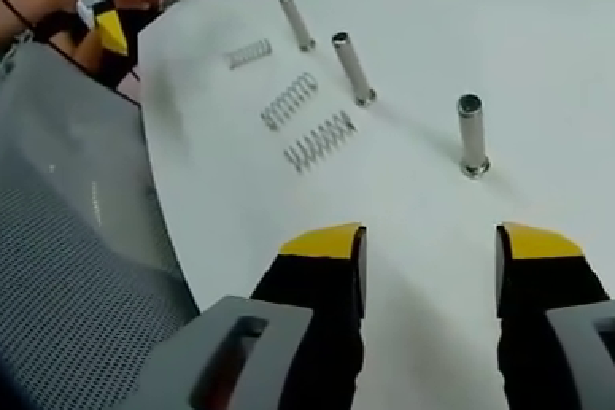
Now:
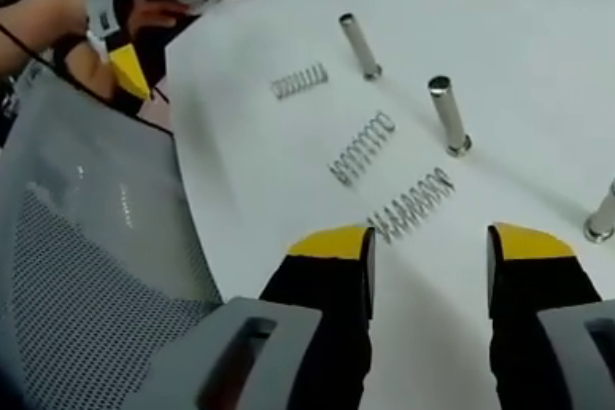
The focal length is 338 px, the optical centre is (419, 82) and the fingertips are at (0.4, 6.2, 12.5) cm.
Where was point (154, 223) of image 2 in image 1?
[122, 189]
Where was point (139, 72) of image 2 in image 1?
[122, 37]
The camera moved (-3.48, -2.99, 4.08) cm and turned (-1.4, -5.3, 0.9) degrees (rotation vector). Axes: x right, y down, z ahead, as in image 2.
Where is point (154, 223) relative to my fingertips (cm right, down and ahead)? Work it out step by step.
In image 1: (122, 189)
Lens distortion: too large to triangulate
Depth: about 19.5 cm
Right of the camera: about -21.7 cm
Down from the camera: about 11.5 cm
From the fingertips = (right, down, depth) - fingertips = (-21.7, 11.5, 19.5) - (0.4, 6.2, 12.5) = (-22.1, 5.3, 7.0) cm
Would closing now pinch that exact spot? no
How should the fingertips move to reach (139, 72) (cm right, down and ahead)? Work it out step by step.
In image 1: (122, 37)
Lens distortion: too large to triangulate
Depth: about 15.8 cm
Right of the camera: about -17.6 cm
Down from the camera: about -0.7 cm
From the fingertips = (right, down, depth) - fingertips = (-17.6, -0.7, 15.8) - (0.4, 6.2, 12.5) = (-18.0, -6.9, 3.3) cm
Would closing now pinch that exact spot? no
